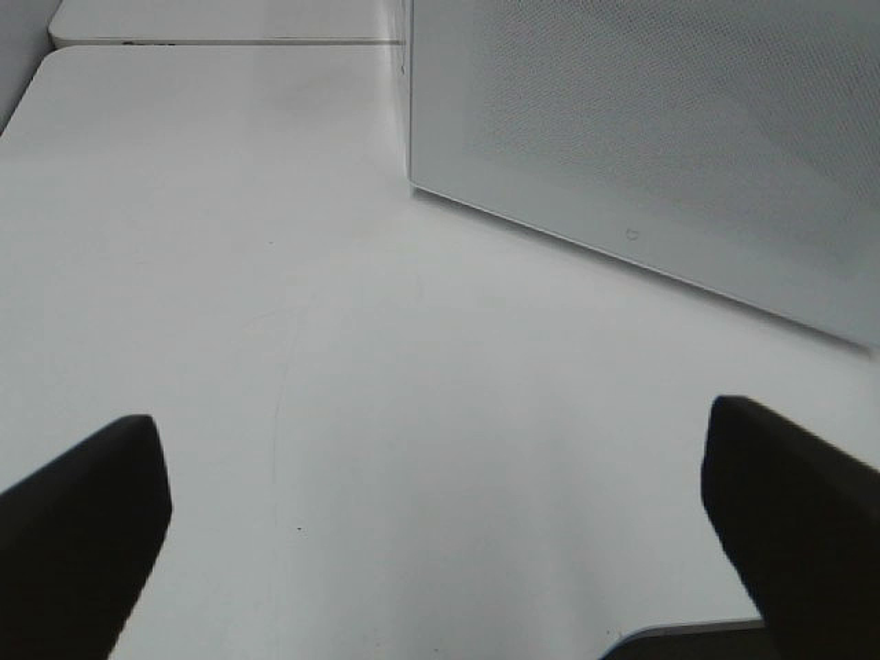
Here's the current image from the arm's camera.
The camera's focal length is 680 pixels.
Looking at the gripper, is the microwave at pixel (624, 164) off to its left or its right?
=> right
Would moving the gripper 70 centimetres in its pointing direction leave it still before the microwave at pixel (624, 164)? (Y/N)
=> N
